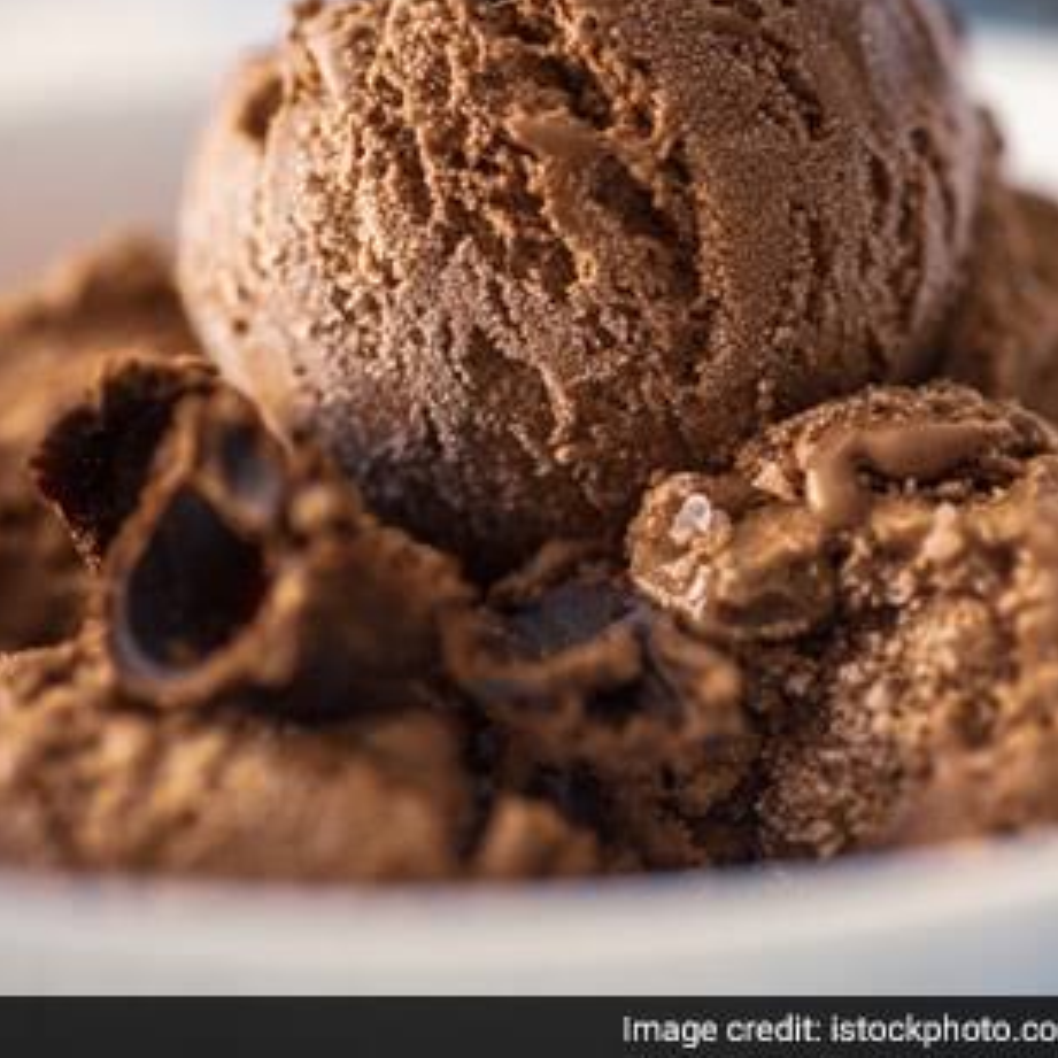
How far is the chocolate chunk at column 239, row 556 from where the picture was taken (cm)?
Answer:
Maybe 22.2 cm.
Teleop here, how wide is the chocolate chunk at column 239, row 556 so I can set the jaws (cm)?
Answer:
My estimate is 1.9 cm.
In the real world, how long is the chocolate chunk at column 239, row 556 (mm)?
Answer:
Approximately 28 mm.
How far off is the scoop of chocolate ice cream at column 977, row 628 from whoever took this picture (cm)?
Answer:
Somewhere near 23.2 cm.
